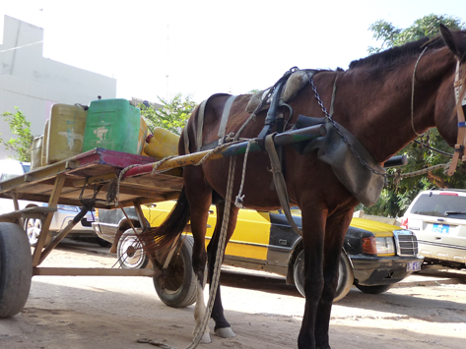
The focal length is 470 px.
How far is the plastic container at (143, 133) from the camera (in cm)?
471.9
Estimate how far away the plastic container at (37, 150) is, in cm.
490.6
